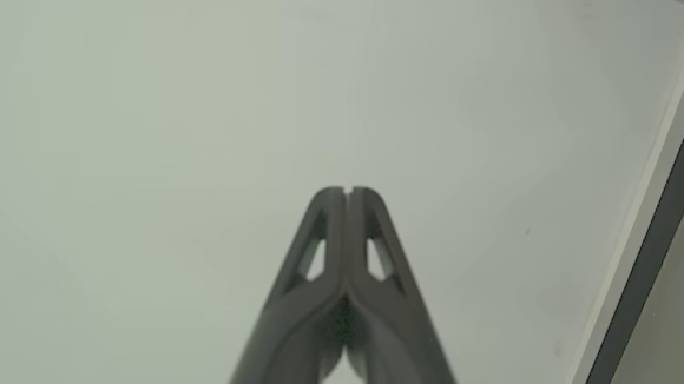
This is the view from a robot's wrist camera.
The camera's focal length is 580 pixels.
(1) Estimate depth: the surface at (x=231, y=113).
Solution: 0.628 meters
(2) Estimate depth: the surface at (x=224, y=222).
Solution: 0.695 meters
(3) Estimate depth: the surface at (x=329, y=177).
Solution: 0.668 meters
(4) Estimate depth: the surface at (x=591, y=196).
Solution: 0.698 meters
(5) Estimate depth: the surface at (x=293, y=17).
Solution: 0.579 meters
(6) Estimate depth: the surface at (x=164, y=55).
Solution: 0.593 meters
